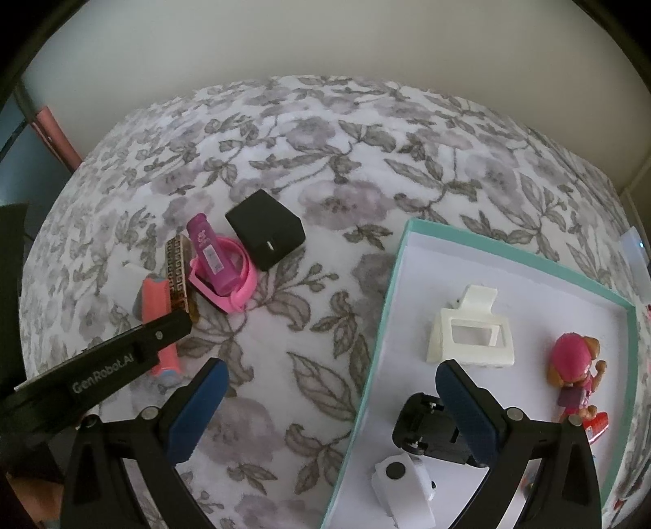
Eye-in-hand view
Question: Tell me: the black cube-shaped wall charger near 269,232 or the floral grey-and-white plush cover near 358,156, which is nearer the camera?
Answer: The black cube-shaped wall charger.

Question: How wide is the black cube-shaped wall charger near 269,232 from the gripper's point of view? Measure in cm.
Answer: 4.1cm.

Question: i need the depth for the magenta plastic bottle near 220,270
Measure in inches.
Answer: 6.3in.

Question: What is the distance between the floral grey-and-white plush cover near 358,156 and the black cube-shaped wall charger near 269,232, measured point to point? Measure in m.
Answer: 0.129m.

